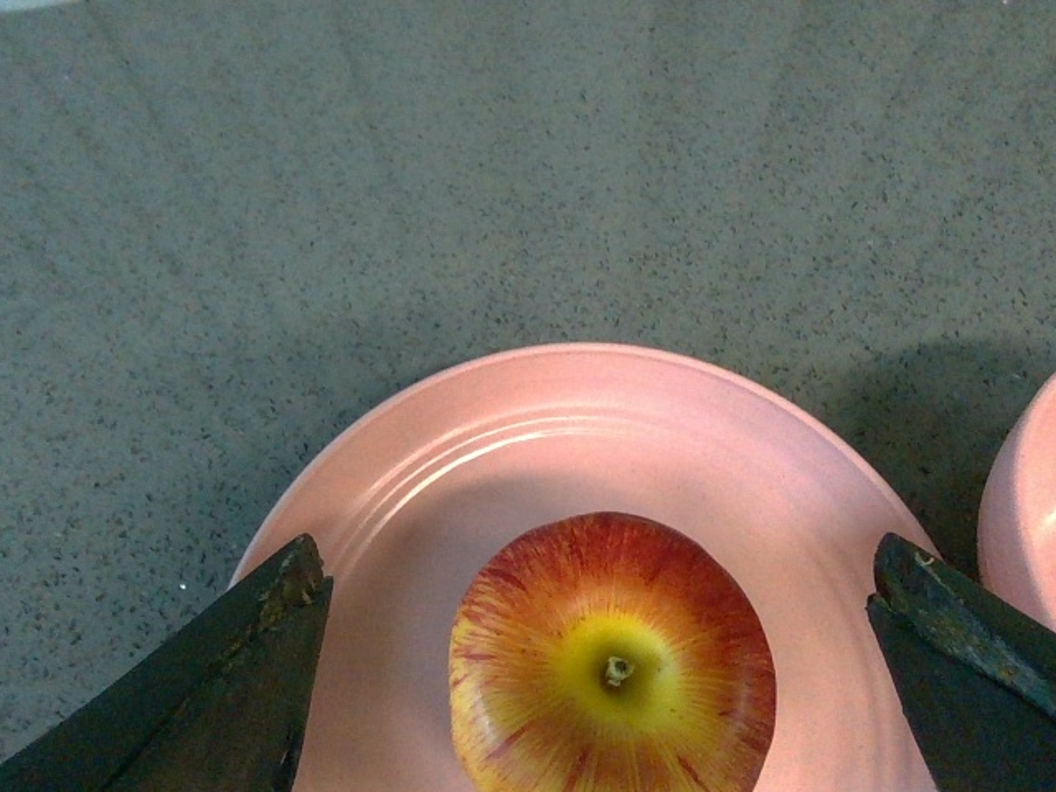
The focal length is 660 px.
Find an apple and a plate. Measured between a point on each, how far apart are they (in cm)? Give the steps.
Apple: pixel (611, 669), depth ≈ 12.3 cm
Plate: pixel (515, 441), depth ≈ 21.3 cm
Gap across the image ≈ 4.2 cm
Depth gap = 21.3 - 12.3 = 9.0 cm
Distance = sqrt(gap across the image^2 + depth gap^2) = sqrt(4.2^2 + 9.0^2) = 9.9 cm
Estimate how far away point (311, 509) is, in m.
0.19
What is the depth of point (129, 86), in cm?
34.3
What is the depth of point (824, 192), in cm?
28.4
